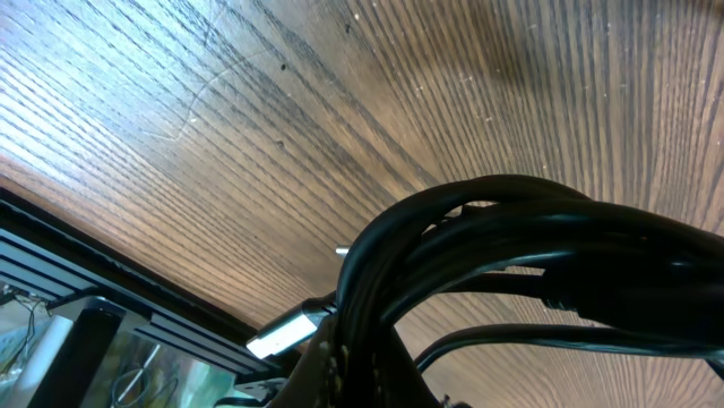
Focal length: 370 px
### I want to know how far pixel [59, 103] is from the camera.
Roughly 154 mm from the viewpoint.

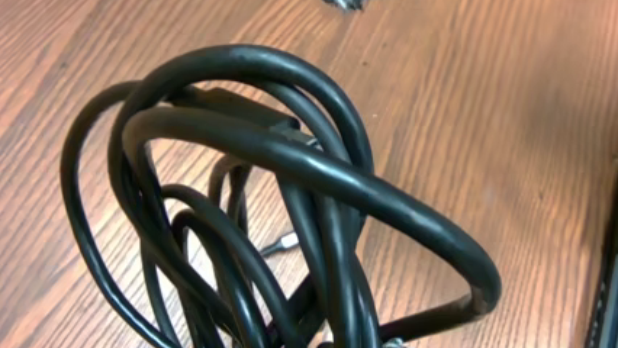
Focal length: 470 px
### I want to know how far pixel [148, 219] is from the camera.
Roughly 122 mm from the viewpoint.

